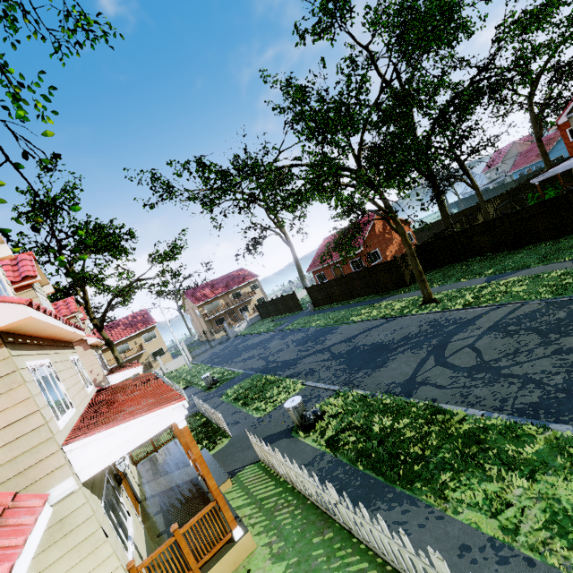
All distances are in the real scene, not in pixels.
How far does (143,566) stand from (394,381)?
8.30m

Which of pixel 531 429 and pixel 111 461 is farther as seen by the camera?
pixel 531 429

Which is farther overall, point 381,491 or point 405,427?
point 405,427

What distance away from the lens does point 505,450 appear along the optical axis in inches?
222

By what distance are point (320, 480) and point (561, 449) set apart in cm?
494

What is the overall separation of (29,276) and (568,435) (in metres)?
14.4

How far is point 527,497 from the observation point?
15.6 ft

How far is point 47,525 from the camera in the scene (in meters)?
4.56

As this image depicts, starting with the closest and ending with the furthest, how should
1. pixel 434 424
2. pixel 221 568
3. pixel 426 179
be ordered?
pixel 221 568, pixel 434 424, pixel 426 179

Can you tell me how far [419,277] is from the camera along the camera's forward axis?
1627 cm

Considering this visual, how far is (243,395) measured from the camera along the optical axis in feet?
50.6

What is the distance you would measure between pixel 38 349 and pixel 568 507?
33.8 feet

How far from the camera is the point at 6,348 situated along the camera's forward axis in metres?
4.73

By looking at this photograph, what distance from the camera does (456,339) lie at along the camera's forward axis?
11031mm

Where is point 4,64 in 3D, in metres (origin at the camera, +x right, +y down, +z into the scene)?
(-8.68, -6.83, 8.83)

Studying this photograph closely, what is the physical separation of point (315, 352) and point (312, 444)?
347 inches

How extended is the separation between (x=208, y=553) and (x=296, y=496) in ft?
7.33

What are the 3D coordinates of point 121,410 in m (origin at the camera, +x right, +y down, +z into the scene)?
(-3.71, 2.79, 6.44)

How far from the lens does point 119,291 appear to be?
29.9 metres

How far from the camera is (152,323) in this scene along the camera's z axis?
45375mm

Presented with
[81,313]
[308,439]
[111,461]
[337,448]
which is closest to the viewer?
[111,461]

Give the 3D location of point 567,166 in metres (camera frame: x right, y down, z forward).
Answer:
(20.67, -8.87, 21.09)

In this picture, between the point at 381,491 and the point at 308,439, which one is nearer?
the point at 381,491
